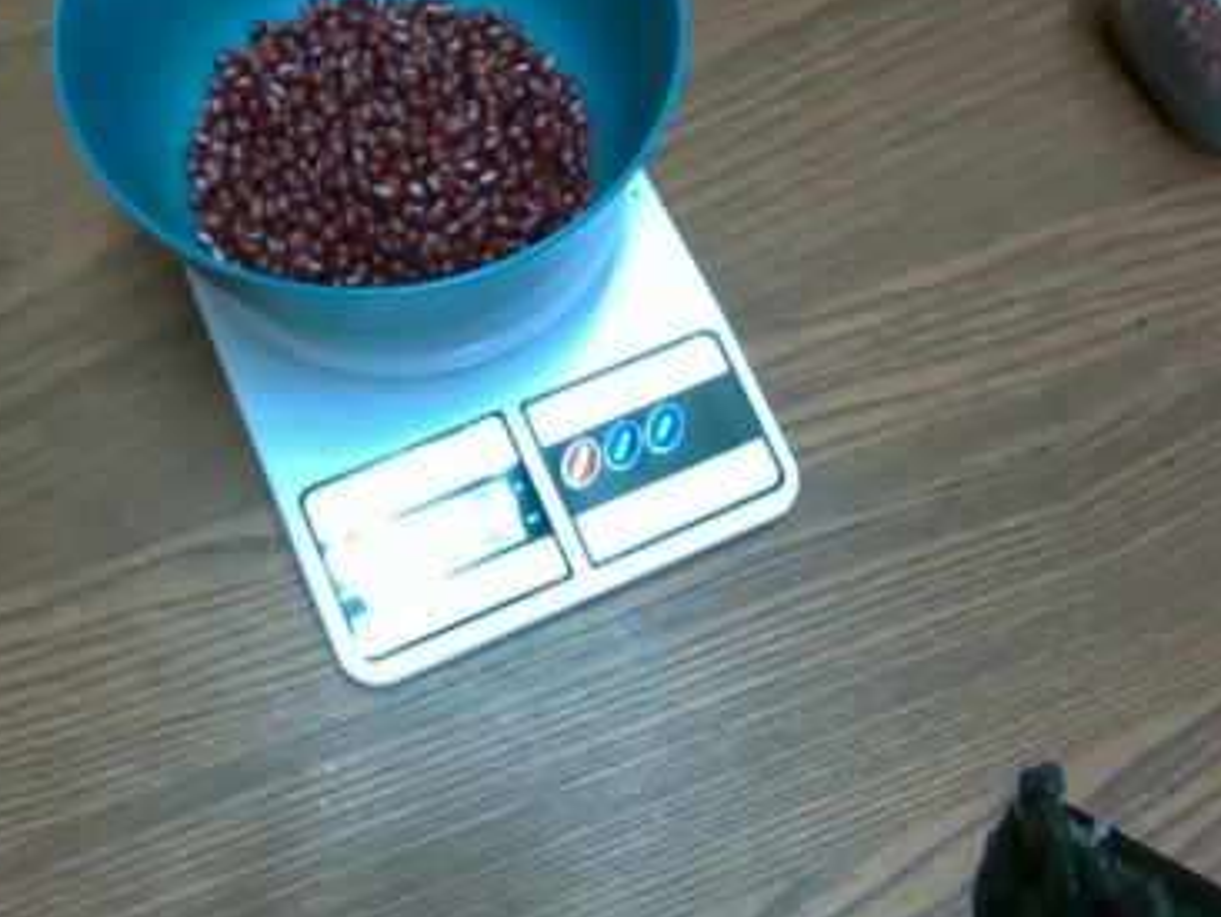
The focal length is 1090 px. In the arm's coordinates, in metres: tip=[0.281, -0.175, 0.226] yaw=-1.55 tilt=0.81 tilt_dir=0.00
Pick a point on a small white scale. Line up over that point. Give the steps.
Small white scale: pixel (548, 495)
Where the gripper would land: (454, 859)
Gap right in the picture ≈ 0.026 m
Gap up in the picture ≈ 0.104 m
Picture right, in the arm's axes = (cos(yaw), sin(yaw)) = (cos(-1.55), sin(-1.55)) = (0.021, -1.000)
Picture up, in the arm's axes = (-sin(yaw), cos(yaw)) = (1.000, 0.021)
Move = gap right · picture right + gap up · picture up = 0.026 · (0.021, -1.000) + 0.104 · (1.000, 0.021) = (0.105, -0.024) m
Goal = tip + move = (0.281, -0.175) + (0.105, -0.024) = (0.386, -0.199) m
Length of the move = √(0.105² + (-0.024)²) = 0.108 m
Lined up before the move (within 0.02 m)? 0.108 ≥ 0.02, so no
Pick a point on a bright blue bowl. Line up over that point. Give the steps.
Bright blue bowl: pixel (121, 11)
Where the gripper would land: (454, 859)
Gap right in the picture ≈ -0.098 m
Gap up in the picture ≈ 0.221 m
Picture right, in the arm's axes = (cos(yaw), sin(yaw)) = (cos(-1.55), sin(-1.55)) = (0.021, -1.000)
Picture up, in the arm's axes = (-sin(yaw), cos(yaw)) = (1.000, 0.021)
Move = gap right · picture right + gap up · picture up = -0.098 · (0.021, -1.000) + 0.221 · (1.000, 0.021) = (0.219, 0.103) m
Goal = tip + move = (0.281, -0.175) + (0.219, 0.103) = (0.500, -0.072) m
Length of the move = √(0.219² + 0.103²) = 0.242 m
Lined up before the move (within 0.02 m)? 0.242 ≥ 0.02, so no
